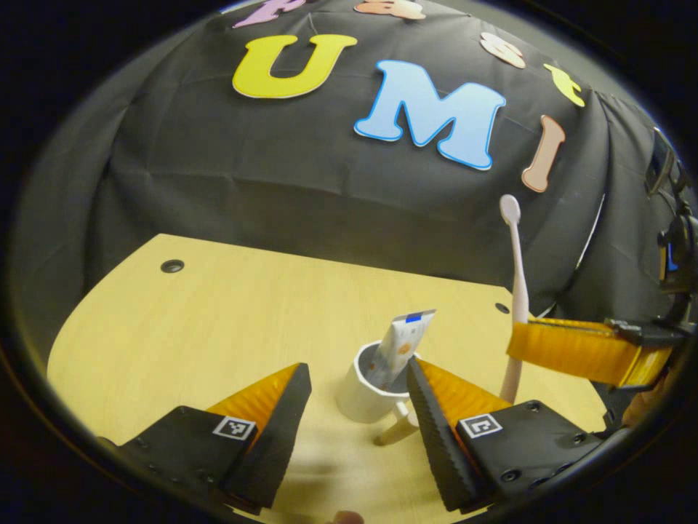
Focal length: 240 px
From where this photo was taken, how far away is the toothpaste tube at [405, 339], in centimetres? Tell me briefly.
About 19.3 centimetres.
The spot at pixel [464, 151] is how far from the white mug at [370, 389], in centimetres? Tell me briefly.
Around 66.6 centimetres.
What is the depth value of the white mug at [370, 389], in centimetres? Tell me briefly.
It's 19.9 centimetres away.
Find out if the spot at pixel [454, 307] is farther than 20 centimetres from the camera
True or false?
true
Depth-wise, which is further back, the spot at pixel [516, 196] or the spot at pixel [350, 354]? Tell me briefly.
The spot at pixel [516, 196] is further away.
